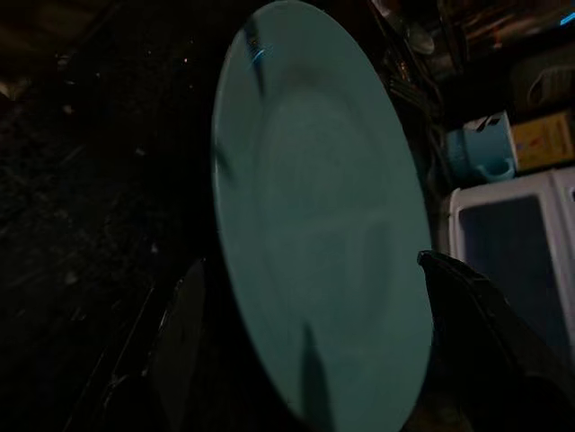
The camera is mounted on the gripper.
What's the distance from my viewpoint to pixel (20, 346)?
About 80 mm.
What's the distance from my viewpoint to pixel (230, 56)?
About 132 mm.
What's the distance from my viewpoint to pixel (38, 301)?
About 85 mm.
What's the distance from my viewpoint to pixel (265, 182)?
About 153 mm.
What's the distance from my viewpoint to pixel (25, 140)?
About 90 mm.
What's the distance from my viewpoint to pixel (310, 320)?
About 156 mm.
